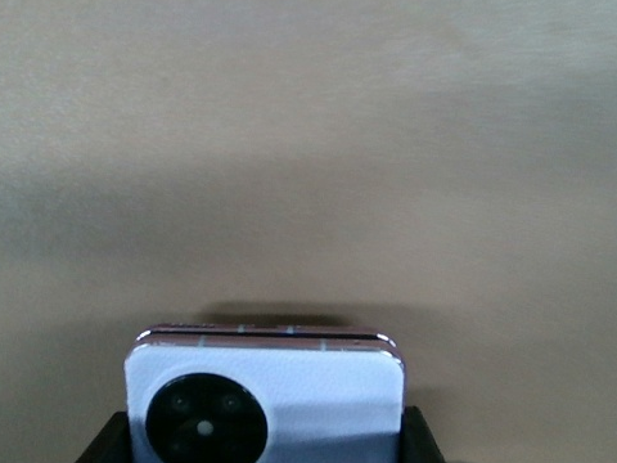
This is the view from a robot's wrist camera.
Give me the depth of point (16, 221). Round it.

16 centimeters

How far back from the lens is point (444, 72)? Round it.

14 centimeters

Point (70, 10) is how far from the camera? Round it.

14 centimeters

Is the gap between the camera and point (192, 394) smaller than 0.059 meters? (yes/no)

No

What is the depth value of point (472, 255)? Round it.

15 centimeters

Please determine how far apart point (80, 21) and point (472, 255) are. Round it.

13 centimeters

